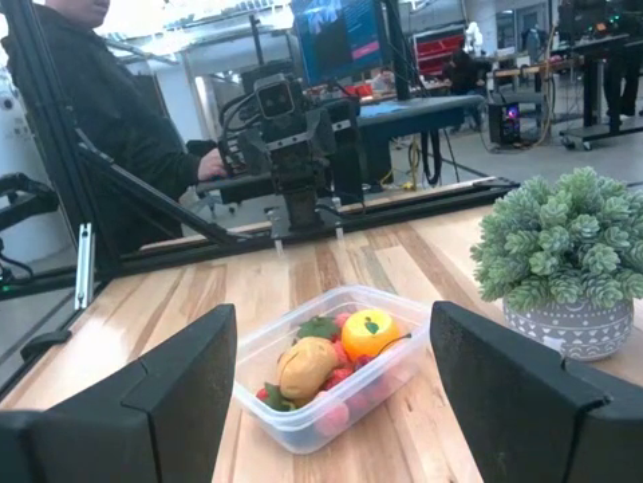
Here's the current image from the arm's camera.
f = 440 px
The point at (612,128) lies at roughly 465.7 cm from the camera.
